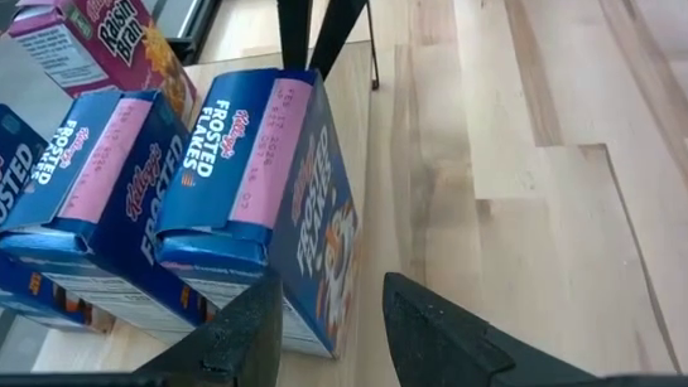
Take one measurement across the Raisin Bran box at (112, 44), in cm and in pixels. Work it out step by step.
Physical span: about 11.0 cm
Edge pixels: (13, 22), (176, 58)
Span in the image = sqrt((176 - 13)^2 + (58 - 22)^2) = 167 px
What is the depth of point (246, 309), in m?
0.081
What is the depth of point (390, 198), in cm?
29.9
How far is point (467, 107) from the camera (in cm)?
32.5
